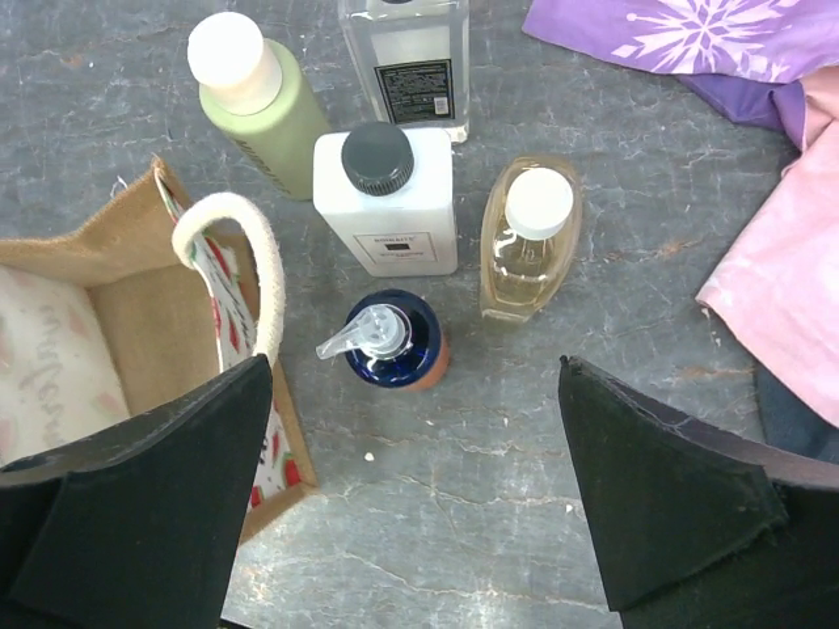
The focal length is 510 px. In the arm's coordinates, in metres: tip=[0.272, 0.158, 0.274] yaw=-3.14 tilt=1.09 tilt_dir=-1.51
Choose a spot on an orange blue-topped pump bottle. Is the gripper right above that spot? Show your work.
Orange blue-topped pump bottle: at (393, 343)
Going straight down, the gripper lands at: (453, 402)
Gap right in the image ~ -0.022 m
Gap up in the image ~ 0.023 m
Image right, in the arm's axes = (cos(yaw), sin(yaw)) = (cos(-3.14), sin(-3.14)) = (-1.000, -0.002)
Image up, in the arm's axes = (-sin(yaw), cos(yaw)) = (0.002, -1.000)
Move = gap right * image right + gap up * image up = -0.022 * (-1.000, -0.002) + 0.023 * (0.002, -1.000) = (0.022, -0.023) m
New position = tip + move = (0.272, 0.158) + (0.022, -0.023) = (0.294, 0.135) m
Distance to move = sqrt(0.022**2 + (-0.023)**2) = 0.032 m
Lined up (within 0.02 m)? 0.032 >= 0.02, so no
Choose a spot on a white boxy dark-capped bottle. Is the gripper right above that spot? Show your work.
White boxy dark-capped bottle: at (384, 197)
Going straight down, the gripper lands at: (453, 402)
Gap right in the image ~ -0.027 m
Gap up in the image ~ 0.099 m
Image right, in the arm's axes = (cos(yaw), sin(yaw)) = (cos(-3.14), sin(-3.14)) = (-1.000, -0.002)
Image up, in the arm's axes = (-sin(yaw), cos(yaw)) = (0.002, -1.000)
Move = gap right * image right + gap up * image up = -0.027 * (-1.000, -0.002) + 0.099 * (0.002, -1.000) = (0.027, -0.099) m
New position = tip + move = (0.272, 0.158) + (0.027, -0.099) = (0.299, 0.059) m
Distance to move = sqrt(0.027**2 + (-0.099)**2) = 0.103 m
Lined up (within 0.02 m)? 0.103 >= 0.02, so no
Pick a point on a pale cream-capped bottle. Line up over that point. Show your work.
Pale cream-capped bottle: at (249, 98)
Going straight down, the gripper lands at: (453, 402)
Gap right in the image ~ -0.116 m
Gap up in the image ~ 0.178 m
Image right, in the arm's axes = (cos(yaw), sin(yaw)) = (cos(-3.14), sin(-3.14)) = (-1.000, -0.002)
Image up, in the arm's axes = (-sin(yaw), cos(yaw)) = (0.002, -1.000)
Move = gap right * image right + gap up * image up = -0.116 * (-1.000, -0.002) + 0.178 * (0.002, -1.000) = (0.116, -0.178) m
New position = tip + move = (0.272, 0.158) + (0.116, -0.178) = (0.388, -0.020) m
Distance to move = sqrt(0.116**2 + (-0.178)**2) = 0.212 m
Lined up to begin with (within 0.02 m)? 0.212 >= 0.02, so no
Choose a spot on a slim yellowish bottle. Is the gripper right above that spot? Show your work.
Slim yellowish bottle: at (528, 236)
Going straight down, the gripper lands at: (453, 402)
Gap right in the image ~ 0.046 m
Gap up in the image ~ 0.074 m
Image right, in the arm's axes = (cos(yaw), sin(yaw)) = (cos(-3.14), sin(-3.14)) = (-1.000, -0.002)
Image up, in the arm's axes = (-sin(yaw), cos(yaw)) = (0.002, -1.000)
Move = gap right * image right + gap up * image up = 0.046 * (-1.000, -0.002) + 0.074 * (0.002, -1.000) = (-0.046, -0.074) m
New position = tip + move = (0.272, 0.158) + (-0.046, -0.074) = (0.226, 0.084) m
Distance to move = sqrt((-0.046)**2 + (-0.074)**2) = 0.087 m
Lined up (within 0.02 m)? 0.087 >= 0.02, so no
